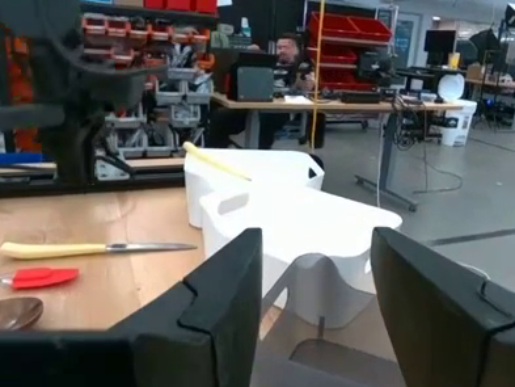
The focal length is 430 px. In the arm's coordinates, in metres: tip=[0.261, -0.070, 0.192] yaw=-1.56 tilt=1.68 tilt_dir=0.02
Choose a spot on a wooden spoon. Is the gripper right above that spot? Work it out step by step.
Wooden spoon: pixel (8, 314)
Going straight down, the gripper lands: below the picture
Error right in the picture ≈ -0.224 m
Error up in the picture ≈ 0.210 m
Picture right, in the arm's axes = (cos(yaw), sin(yaw)) = (cos(-1.56), sin(-1.56)) = (0.011, -1.000)
Picture up, in the arm's axes = (-sin(yaw), cos(yaw)) = (1.000, 0.011)
Move = error right × picture right + error up × picture up = -0.224 × (0.011, -1.000) + 0.210 × (1.000, 0.011) = (0.208, 0.226) m
New position = tip + move = (0.261, -0.070) + (0.208, 0.226) = (0.469, 0.156) m
Distance to move = √(0.208² + 0.226²) = 0.307 m
Lined up (within 0.02 m)? 0.307 ≥ 0.02, so no
